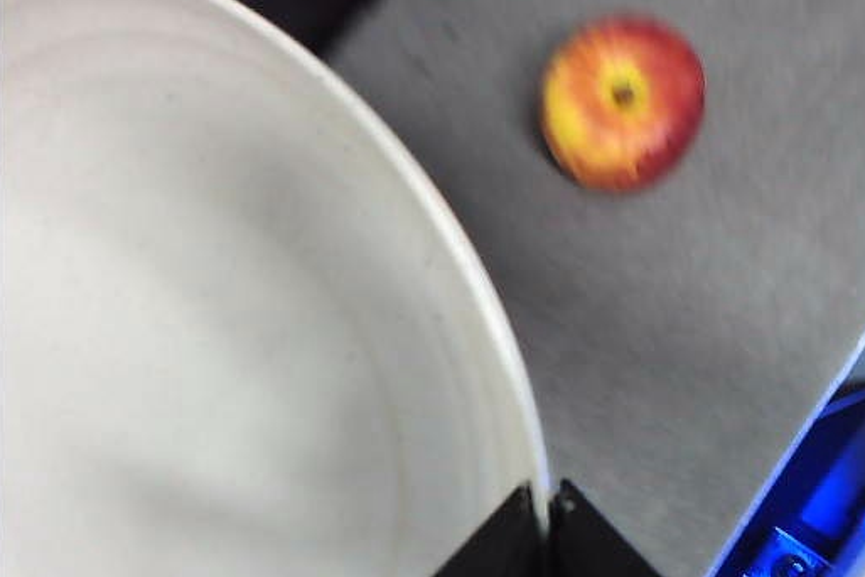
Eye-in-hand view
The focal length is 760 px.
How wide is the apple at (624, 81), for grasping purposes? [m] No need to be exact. about 0.07 metres
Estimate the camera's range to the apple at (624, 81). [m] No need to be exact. about 0.33 metres
